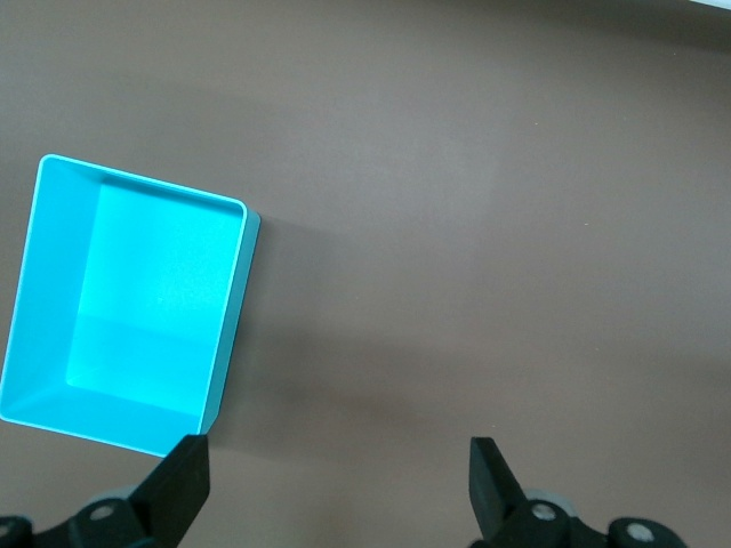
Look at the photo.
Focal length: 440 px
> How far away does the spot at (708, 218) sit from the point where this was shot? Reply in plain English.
I'd say 22.9 inches.
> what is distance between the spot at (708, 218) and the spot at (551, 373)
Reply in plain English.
That's roughly 11.5 inches.
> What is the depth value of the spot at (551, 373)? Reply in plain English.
24.1 inches or so.
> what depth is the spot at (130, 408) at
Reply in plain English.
It's 23.8 inches away.
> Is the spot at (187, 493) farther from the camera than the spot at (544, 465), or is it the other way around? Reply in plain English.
It's the spot at (544, 465).
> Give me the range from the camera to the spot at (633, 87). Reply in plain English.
22.1 inches from the camera.
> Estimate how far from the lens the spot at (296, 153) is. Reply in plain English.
Somewhere near 22.7 inches.
